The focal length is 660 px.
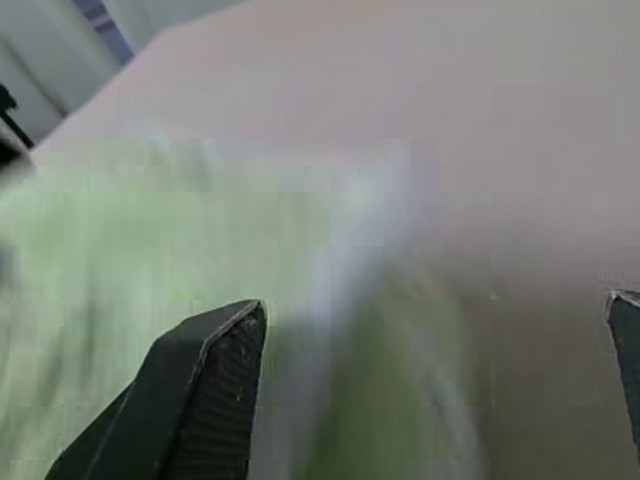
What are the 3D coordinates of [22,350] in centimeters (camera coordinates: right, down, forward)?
(-5.6, 2.1, 13.0)

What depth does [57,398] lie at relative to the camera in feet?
0.40

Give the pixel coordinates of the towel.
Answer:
[169, 291]

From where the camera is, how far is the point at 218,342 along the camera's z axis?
7.9cm

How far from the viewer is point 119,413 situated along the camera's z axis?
69 mm

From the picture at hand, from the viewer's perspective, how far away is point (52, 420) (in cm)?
11.9

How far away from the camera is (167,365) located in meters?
0.07

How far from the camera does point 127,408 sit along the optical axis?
2.72 inches

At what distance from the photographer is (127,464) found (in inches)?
2.49

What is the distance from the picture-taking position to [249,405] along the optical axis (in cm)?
9.2

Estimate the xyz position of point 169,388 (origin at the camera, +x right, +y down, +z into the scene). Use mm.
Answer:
(-16, 16, 71)
